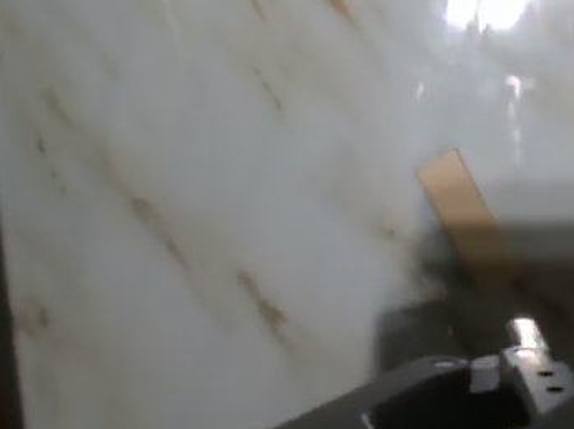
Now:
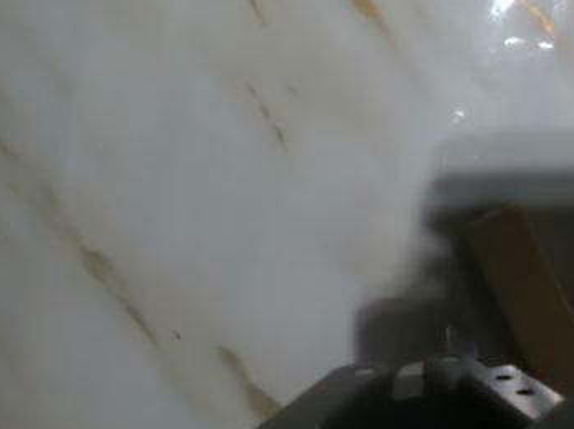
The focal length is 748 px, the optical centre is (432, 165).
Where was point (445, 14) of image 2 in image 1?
[399, 11]
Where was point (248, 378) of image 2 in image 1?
[259, 290]
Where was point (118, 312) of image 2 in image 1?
[159, 244]
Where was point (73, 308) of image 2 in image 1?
[124, 243]
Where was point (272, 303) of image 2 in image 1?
[277, 232]
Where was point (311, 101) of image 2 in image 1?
[302, 79]
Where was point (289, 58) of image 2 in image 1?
[285, 47]
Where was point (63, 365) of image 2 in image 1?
[116, 287]
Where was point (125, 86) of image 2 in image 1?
[161, 72]
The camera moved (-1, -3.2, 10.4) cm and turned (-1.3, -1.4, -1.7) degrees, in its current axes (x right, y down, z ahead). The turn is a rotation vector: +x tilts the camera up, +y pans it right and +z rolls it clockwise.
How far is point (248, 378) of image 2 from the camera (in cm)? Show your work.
Match in image 1: (259, 290)
Lens distortion: small
Without the rotation = (259, 290) rotated by (1.3, 1.4, 1.7) degrees = (275, 267)
Disparity in y = 267 − 378 = -111 px
Pixels from centre = 267 − 165 = 102 px
Depth = (focal length × move down − pixels from centre × move ahead) ÷ disparity = (748 × (-3.2) − 102 × 10.4) ÷ (-111) = (-2393.6 − 1060.8) ÷ (-111) = -3454.4 ÷ (-111) = 31.1 cm
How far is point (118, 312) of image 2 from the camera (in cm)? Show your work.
Match in image 1: (159, 244)
Lens distortion: small
Without the rotation = (159, 244) rotated by (1.3, 1.4, 1.7) degrees = (178, 219)
Disparity in y = 219 − 312 = -93 px
Pixels from centre = 219 − 165 = 54 px
Depth = (focal length × move down − pixels from centre × move ahead) ÷ disparity = (748 × (-3.2) − 54 × 10.4) ÷ (-93) = (-2393.6 − 561.6) ÷ (-93) = -2955.2 ÷ (-93) = 31.8 cm
